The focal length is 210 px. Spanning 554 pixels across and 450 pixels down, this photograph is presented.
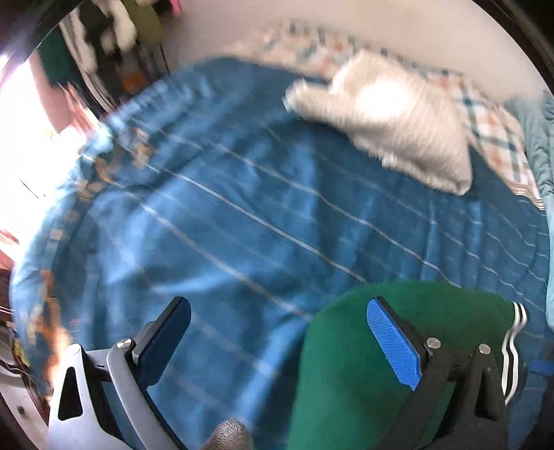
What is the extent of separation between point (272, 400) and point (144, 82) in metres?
1.769

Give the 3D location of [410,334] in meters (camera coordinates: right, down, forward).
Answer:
(0.055, 0.042, 0.069)

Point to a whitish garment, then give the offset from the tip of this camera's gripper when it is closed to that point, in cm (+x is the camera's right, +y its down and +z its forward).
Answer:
(391, 118), offset (17.2, -21.0, 12.3)

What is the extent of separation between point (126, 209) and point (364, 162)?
365 mm

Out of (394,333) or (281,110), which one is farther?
(281,110)

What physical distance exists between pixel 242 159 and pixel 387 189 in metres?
0.215

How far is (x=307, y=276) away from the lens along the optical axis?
0.726ft

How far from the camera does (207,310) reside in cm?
20.5

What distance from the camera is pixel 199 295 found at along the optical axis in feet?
0.691

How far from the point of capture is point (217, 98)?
1.168ft

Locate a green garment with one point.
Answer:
[346,374]

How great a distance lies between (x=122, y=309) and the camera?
19.6 cm

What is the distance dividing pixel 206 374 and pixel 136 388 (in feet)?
0.557

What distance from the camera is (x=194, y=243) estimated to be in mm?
236

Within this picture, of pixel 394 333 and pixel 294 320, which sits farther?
pixel 294 320

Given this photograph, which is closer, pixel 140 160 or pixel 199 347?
pixel 199 347

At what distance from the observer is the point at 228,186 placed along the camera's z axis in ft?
0.882

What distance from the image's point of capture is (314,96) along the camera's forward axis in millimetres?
275

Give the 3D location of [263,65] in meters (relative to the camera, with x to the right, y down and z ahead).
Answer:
(-0.039, -0.451, 0.437)
